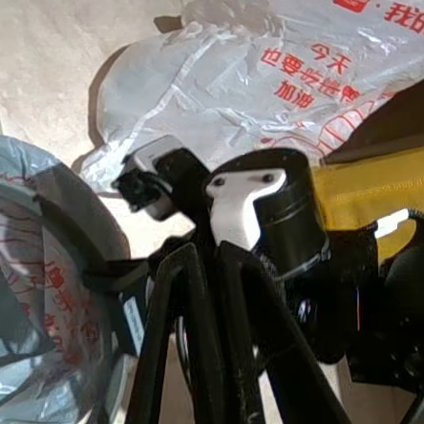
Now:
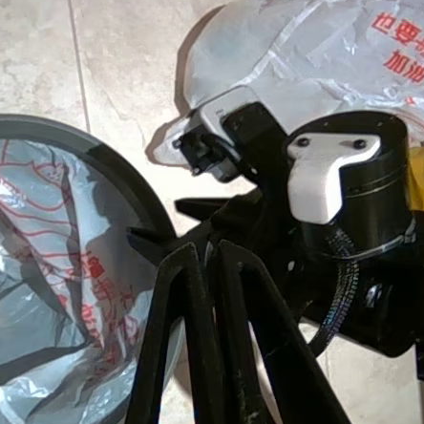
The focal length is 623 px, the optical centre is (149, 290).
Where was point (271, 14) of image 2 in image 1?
[172, 52]
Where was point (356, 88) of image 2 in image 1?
[252, 115]
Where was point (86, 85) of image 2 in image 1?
[3, 123]
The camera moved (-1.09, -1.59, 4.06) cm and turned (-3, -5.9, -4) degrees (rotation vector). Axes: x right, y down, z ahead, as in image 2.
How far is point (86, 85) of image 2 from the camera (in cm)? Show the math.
In image 1: (3, 123)
Lens distortion: small
With the camera's turn undone = (3, 123) rotated by (3, 5.9, 4) degrees = (81, 83)
Shift in x = 81 − 86 = -5 px, too small to triangulate
Depth ≈ 72.0 cm
